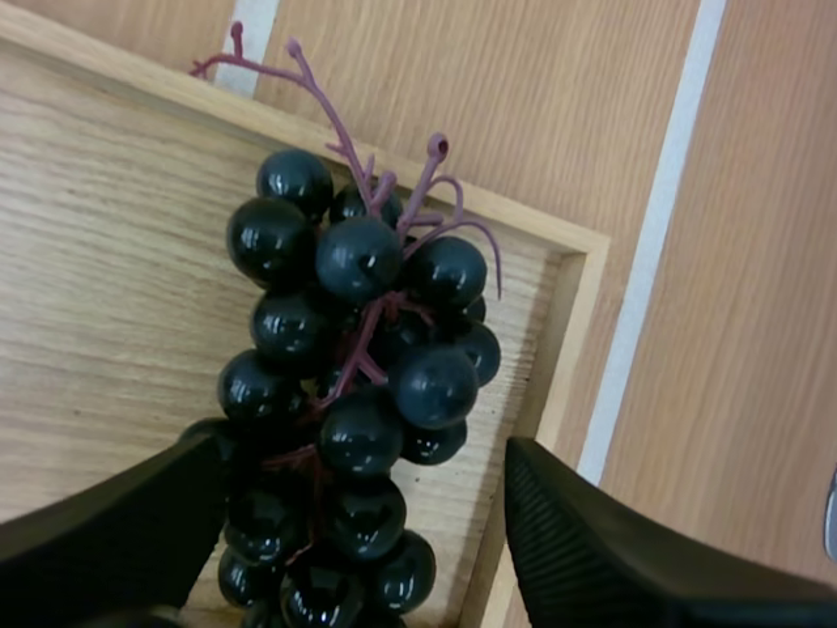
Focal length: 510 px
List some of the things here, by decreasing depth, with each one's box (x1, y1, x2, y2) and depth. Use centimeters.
wooden tray: [0, 3, 608, 628]; 14.6 cm
black grape bunch: [187, 24, 501, 628]; 13.8 cm

